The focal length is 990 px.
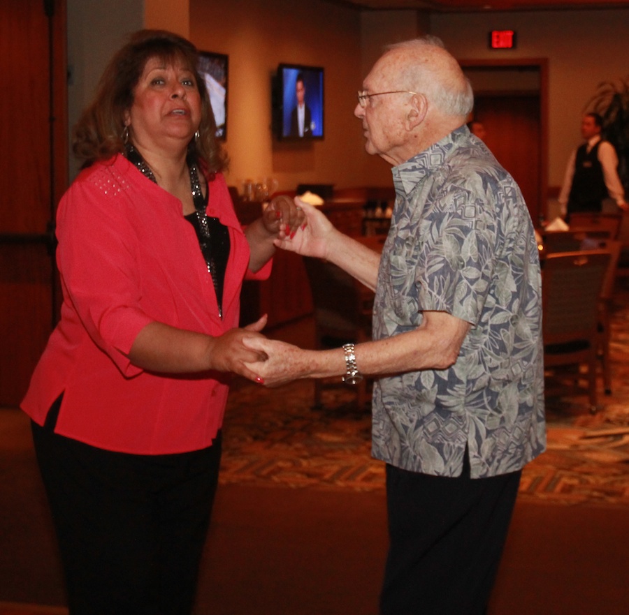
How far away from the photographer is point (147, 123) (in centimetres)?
247

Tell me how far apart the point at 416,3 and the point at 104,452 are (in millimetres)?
11599

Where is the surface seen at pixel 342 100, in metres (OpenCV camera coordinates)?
(0.38, -2.75, 13.22)

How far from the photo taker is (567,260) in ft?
20.3

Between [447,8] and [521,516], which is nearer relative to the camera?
[521,516]

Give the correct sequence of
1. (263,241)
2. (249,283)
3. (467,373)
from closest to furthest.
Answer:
(467,373) < (263,241) < (249,283)

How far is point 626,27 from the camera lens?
1420 cm

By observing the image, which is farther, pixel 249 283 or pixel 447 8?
pixel 447 8

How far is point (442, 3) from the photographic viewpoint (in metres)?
13.0

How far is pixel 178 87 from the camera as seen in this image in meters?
2.50

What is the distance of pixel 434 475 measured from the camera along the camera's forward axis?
86.7 inches

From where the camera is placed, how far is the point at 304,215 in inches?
112

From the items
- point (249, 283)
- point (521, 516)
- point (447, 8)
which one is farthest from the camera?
point (447, 8)

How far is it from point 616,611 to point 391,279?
78.1 inches

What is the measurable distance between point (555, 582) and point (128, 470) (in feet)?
6.84

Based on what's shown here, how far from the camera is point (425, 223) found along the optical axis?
2090 millimetres

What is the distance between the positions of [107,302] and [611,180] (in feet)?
35.0

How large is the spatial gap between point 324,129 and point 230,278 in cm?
1024

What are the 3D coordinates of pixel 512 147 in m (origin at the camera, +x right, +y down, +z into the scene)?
(3.46, -2.79, 17.34)

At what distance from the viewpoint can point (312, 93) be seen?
11.8m

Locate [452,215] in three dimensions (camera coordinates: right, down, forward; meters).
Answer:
(0.29, -0.19, 2.05)

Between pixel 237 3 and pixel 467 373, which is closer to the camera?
pixel 467 373

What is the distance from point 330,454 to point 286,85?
20.5 feet
